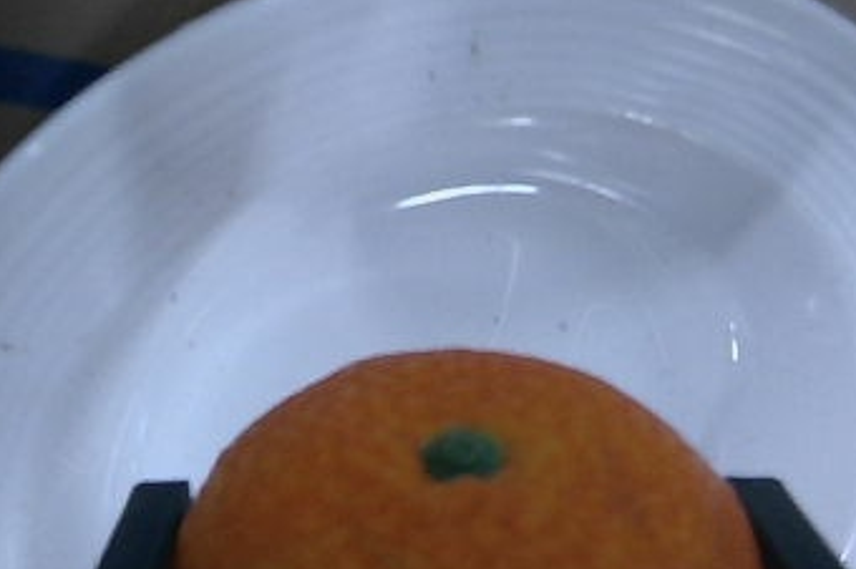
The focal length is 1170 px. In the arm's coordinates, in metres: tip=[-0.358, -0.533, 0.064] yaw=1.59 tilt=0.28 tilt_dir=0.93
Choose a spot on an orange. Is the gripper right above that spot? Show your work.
Orange: pixel (446, 532)
Where the gripper would land: (350, 332)
Gap right in the picture ≈ -0.010 m (measured parallel to the ground, though from here the point appears right of the landing spot)
Gap up in the picture ≈ 0.023 m (measured parallel to the ground, though from here the point appears below the landing spot)
Picture right, in the arm's axes = (cos(yaw), sin(yaw)) = (cos(1.59), sin(1.59)) = (-0.019, 1.000)
Picture up, in the arm's axes = (-sin(yaw), cos(yaw)) = (-1.000, -0.019)
Move = gap right · picture right + gap up · picture up = -0.010 · (-0.019, 1.000) + 0.023 · (-1.000, -0.019) = (-0.023, -0.010) m
Goal = tip + move = (-0.358, -0.533) + (-0.023, -0.010) = (-0.381, -0.543) m
Length of the move = √((-0.023)² + (-0.010)²) = 0.025 m
Lined up (within 0.02 m)? 0.025 ≥ 0.02, so no
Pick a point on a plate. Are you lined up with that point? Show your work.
Plate: pixel (620, 159)
Where the gripper would land: (350, 332)
Gap right in the picture ≈ 0.046 m
Gap up in the picture ≈ 0.035 m
Picture right, in the arm's axes = (cos(yaw), sin(yaw)) = (cos(1.59), sin(1.59)) = (-0.019, 1.000)
Picture up, in the arm's axes = (-sin(yaw), cos(yaw)) = (-1.000, -0.019)
Move = gap right · picture right + gap up · picture up = 0.046 · (-0.019, 1.000) + 0.035 · (-1.000, -0.019) = (-0.036, 0.045) m
Goal = tip + move = (-0.358, -0.533) + (-0.036, 0.045) = (-0.394, -0.488) m
Length of the move = √((-0.036)² + 0.045²) = 0.058 m
Lined up (within 0.02 m)? 0.058 ≥ 0.02, so no
